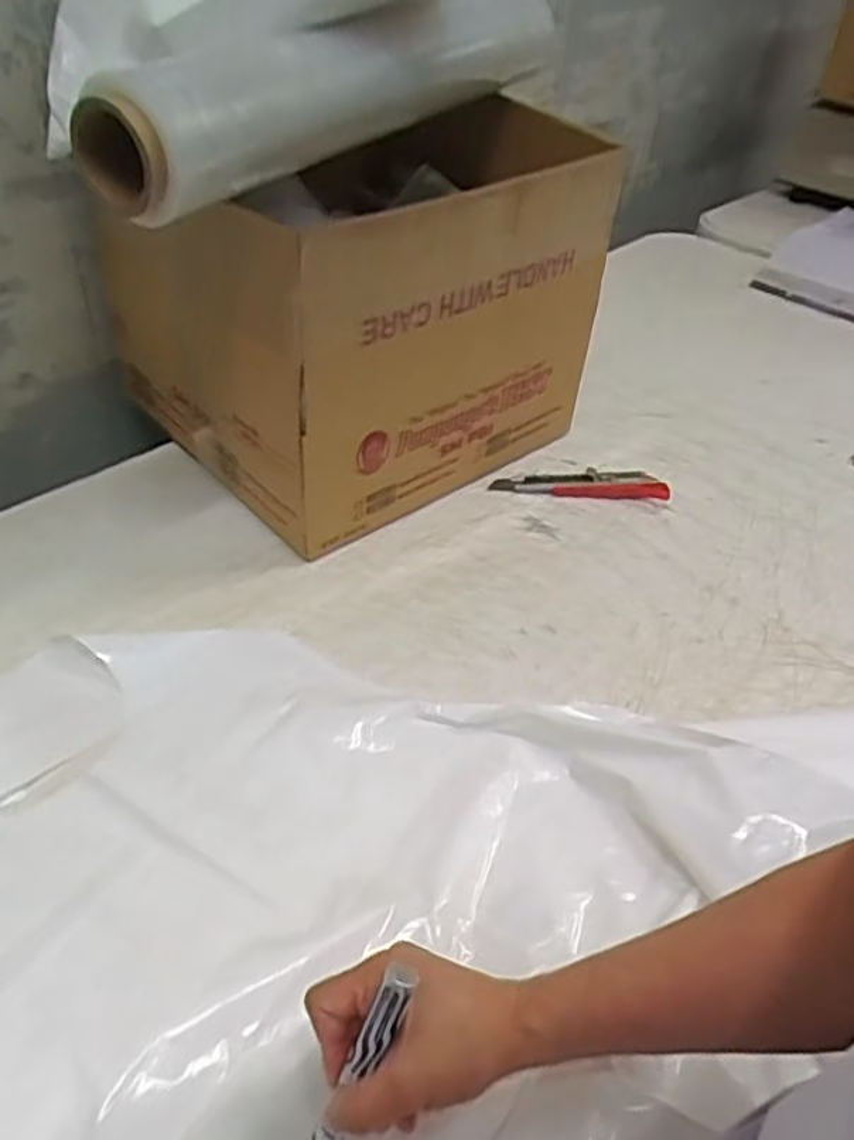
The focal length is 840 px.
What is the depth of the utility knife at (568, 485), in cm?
83.9
